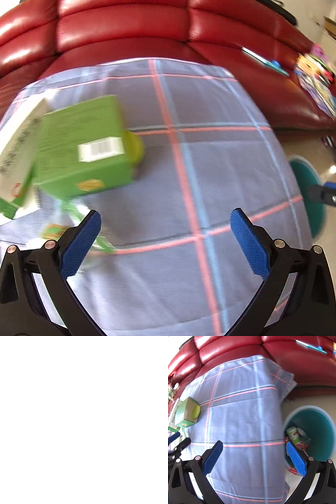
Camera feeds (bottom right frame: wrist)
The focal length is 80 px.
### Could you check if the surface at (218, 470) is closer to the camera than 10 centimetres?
No

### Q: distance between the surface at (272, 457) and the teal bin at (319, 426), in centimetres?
26.0 centimetres

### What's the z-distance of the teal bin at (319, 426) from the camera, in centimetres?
24.1 centimetres

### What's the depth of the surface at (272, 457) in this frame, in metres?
0.156 metres

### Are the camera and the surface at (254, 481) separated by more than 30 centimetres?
No

